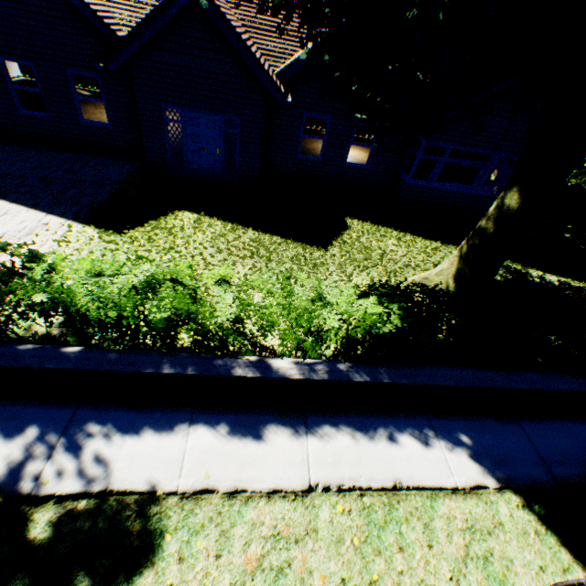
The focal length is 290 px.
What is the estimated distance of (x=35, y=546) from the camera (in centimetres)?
320

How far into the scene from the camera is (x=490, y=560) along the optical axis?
12.4ft

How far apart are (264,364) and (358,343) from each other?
4.94 feet

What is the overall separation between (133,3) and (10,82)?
4.91 m

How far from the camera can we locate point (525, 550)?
12.8 feet

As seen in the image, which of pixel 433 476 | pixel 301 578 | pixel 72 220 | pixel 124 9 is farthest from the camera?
pixel 124 9

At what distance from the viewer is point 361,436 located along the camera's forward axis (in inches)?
185

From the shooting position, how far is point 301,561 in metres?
3.46

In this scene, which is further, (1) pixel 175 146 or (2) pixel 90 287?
(1) pixel 175 146

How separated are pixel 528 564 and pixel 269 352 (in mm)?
4397

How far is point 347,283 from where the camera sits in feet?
25.4

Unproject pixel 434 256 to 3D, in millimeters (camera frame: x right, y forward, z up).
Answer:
(4587, 9500, 1173)

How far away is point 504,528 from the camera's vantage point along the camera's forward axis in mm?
4066

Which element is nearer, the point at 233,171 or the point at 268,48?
the point at 268,48

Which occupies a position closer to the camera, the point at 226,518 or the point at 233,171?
the point at 226,518

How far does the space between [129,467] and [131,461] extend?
0.08m

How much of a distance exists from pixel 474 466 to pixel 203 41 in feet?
39.8

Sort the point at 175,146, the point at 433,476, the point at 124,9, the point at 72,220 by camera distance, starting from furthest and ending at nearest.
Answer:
the point at 175,146 > the point at 124,9 > the point at 72,220 > the point at 433,476

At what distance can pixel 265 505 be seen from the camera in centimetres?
381

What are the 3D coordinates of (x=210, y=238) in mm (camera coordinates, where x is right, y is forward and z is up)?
(-2331, 8242, 1533)

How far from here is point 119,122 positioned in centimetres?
1080

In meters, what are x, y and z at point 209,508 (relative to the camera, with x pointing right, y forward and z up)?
(-1.05, 3.69, -2.72)

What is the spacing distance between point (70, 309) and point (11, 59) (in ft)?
37.0
